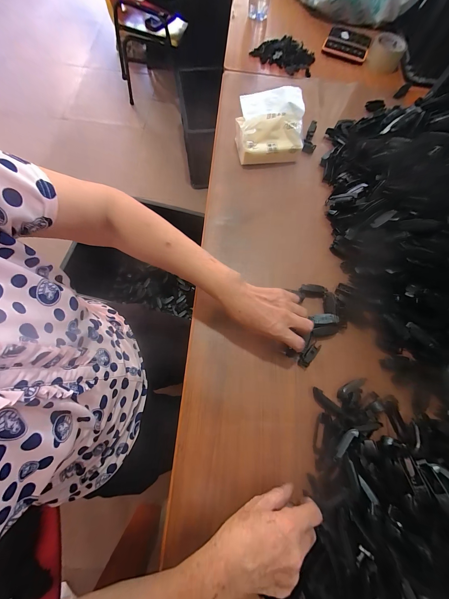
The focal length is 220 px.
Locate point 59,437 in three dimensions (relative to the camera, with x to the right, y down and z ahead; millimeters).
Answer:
(-184, 153, 248)

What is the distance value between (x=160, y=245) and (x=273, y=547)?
375 millimetres

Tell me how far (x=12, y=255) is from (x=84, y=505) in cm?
90.2

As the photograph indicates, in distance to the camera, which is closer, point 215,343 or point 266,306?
point 266,306

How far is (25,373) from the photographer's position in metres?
0.21

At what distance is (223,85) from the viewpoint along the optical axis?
2.105 feet

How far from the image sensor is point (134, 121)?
1.37m

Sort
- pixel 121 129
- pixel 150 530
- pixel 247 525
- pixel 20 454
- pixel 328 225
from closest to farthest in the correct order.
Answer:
1. pixel 20 454
2. pixel 247 525
3. pixel 328 225
4. pixel 150 530
5. pixel 121 129

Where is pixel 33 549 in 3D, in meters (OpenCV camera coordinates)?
(-0.450, 0.589, 0.524)

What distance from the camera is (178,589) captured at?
0.22 meters

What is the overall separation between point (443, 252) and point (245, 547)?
1.604 feet

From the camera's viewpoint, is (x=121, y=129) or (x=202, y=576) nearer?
(x=202, y=576)

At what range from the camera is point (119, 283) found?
1053 millimetres

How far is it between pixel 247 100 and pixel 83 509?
1.24m

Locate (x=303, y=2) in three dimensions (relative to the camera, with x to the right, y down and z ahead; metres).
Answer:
(0.279, -1.041, 0.779)

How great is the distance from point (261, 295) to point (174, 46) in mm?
1645

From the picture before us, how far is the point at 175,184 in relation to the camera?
1561 millimetres

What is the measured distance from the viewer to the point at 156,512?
826 millimetres

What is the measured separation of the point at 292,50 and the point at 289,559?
1096 mm

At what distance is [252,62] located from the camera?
64.1 centimetres

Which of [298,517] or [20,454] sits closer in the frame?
[20,454]

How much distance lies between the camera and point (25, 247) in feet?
0.80

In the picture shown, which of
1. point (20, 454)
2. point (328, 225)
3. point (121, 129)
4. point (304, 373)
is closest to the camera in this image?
point (20, 454)
